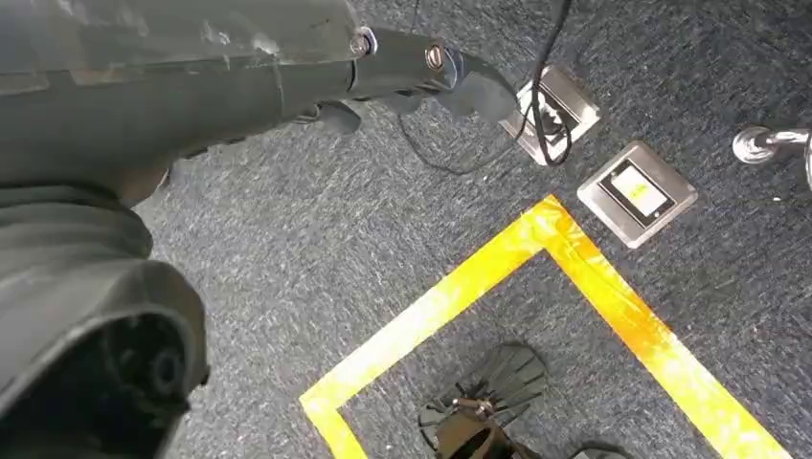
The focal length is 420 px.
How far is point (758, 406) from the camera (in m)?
0.52
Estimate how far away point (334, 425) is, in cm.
70.0
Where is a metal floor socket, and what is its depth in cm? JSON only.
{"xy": [635, 193], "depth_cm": 58.3}
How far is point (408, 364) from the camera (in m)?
0.68
